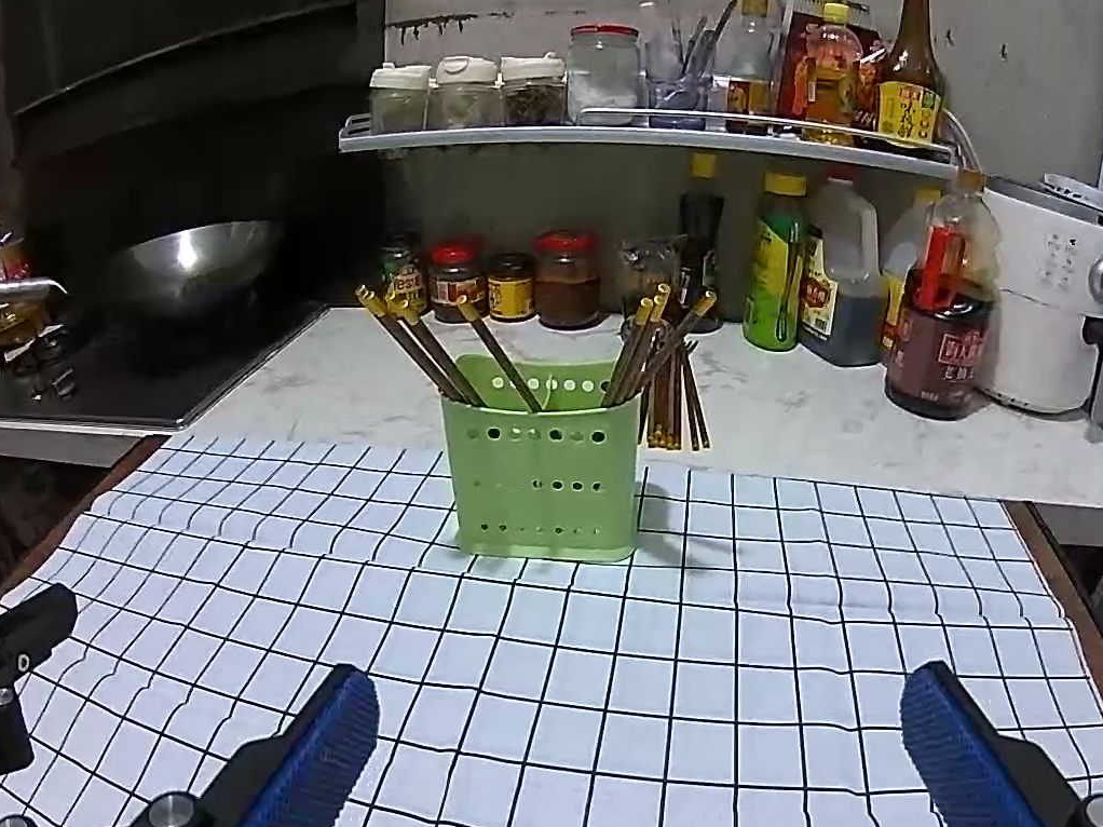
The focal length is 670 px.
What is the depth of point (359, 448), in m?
0.626
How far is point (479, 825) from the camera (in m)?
0.315
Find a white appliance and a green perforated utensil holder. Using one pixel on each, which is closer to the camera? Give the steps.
White appliance: pixel (1062, 234), depth ≈ 63.2 cm
Green perforated utensil holder: pixel (541, 483), depth ≈ 46.9 cm
Depths: 46.9 < 63.2
Closer to the camera: green perforated utensil holder
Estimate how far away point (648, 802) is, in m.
0.333
